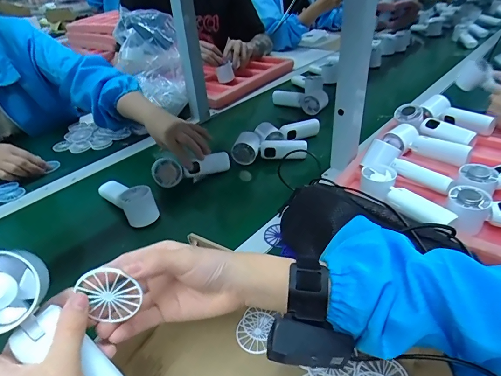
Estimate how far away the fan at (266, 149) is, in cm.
73.4
